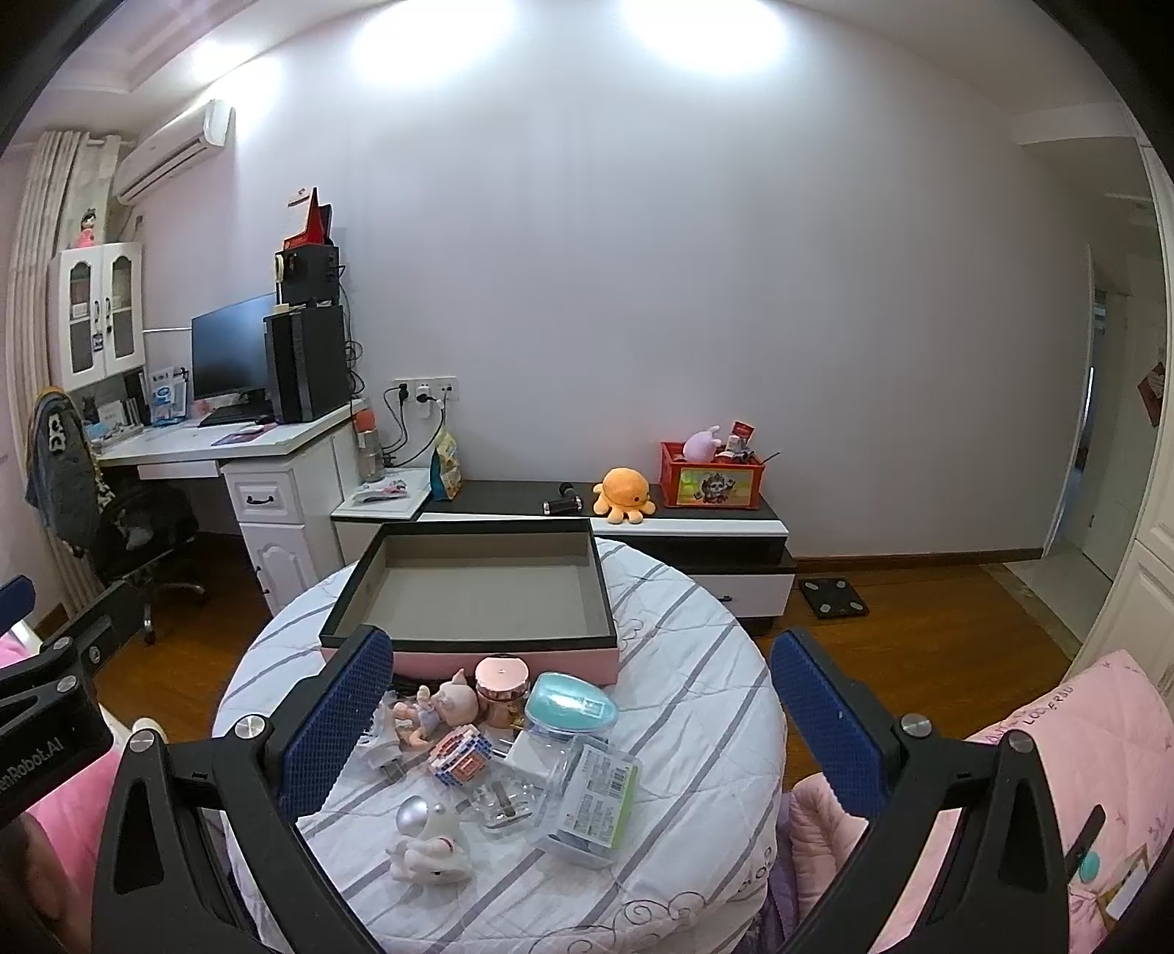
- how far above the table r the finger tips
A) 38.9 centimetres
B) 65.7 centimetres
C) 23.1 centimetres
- C) 23.1 centimetres
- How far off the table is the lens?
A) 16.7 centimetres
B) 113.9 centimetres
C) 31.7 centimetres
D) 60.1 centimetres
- C) 31.7 centimetres
